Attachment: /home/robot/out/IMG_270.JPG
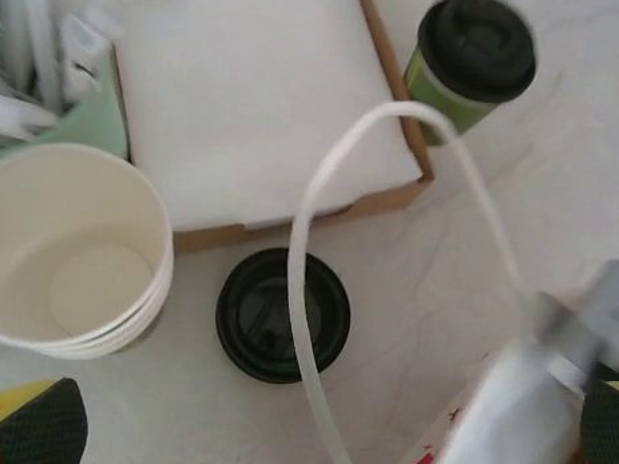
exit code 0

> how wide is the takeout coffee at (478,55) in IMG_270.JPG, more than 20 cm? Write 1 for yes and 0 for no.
0
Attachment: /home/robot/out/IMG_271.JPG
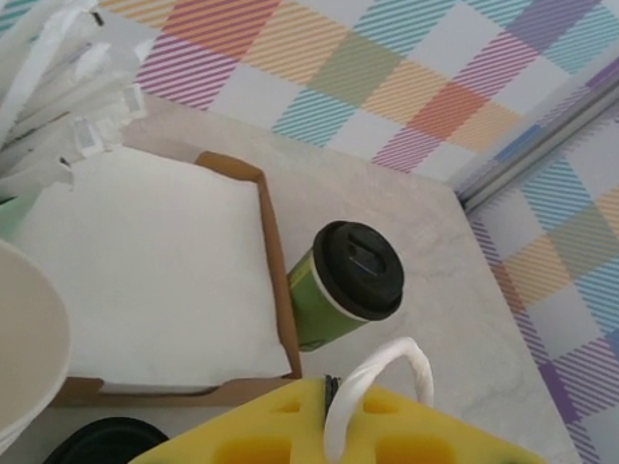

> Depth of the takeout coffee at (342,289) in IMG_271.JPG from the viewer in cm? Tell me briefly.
Close to 39.5 cm.
